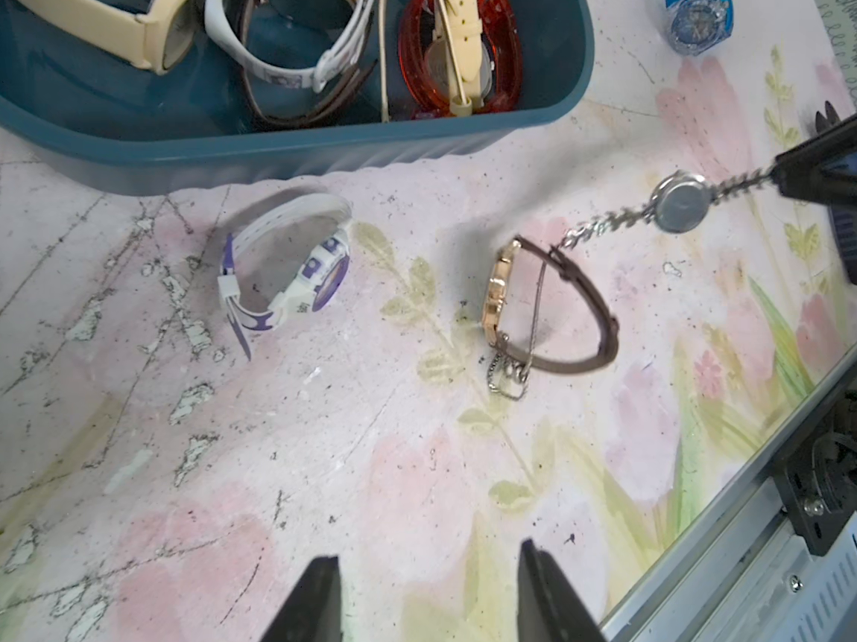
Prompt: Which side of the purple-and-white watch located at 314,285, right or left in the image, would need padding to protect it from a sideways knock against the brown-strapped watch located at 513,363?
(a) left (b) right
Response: b

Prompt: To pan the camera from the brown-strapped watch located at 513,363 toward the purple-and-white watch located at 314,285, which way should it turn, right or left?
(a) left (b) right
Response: a

